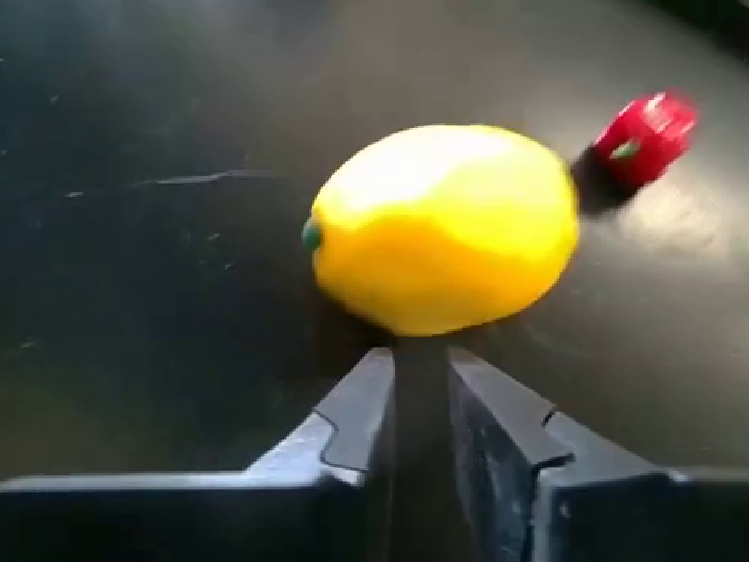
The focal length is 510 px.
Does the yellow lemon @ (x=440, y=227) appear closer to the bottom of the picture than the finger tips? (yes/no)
no
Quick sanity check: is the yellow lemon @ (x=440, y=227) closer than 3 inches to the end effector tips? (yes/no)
yes
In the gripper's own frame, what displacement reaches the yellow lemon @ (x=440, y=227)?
right: 0.1 inches; up: 1.1 inches; forward: 0.3 inches
